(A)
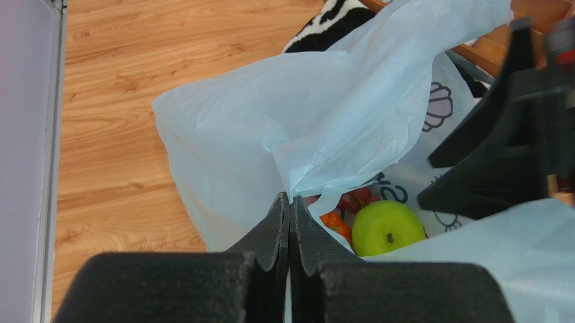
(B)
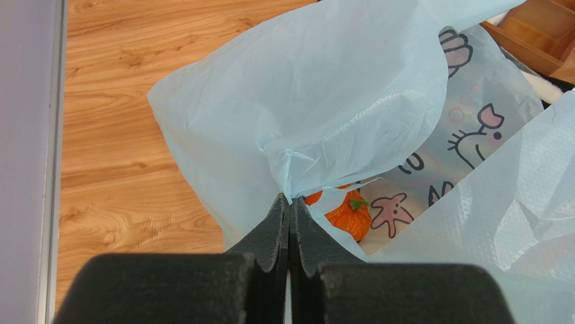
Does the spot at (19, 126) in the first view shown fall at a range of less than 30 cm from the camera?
nope

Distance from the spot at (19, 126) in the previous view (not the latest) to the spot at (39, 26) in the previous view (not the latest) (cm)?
21.9 cm

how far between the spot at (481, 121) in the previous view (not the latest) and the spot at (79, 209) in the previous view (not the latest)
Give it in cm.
48.0 cm

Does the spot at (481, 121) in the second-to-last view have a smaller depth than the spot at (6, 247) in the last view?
yep

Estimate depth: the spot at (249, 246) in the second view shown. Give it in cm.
8.3 cm

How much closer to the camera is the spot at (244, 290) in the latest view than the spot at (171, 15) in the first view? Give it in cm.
47.5 cm

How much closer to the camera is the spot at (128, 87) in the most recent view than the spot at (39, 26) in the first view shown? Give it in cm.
10.1 cm

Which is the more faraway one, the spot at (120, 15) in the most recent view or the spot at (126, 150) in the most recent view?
the spot at (120, 15) in the most recent view

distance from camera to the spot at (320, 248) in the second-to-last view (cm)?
8.2 cm

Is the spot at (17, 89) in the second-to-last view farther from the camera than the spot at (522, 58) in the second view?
yep

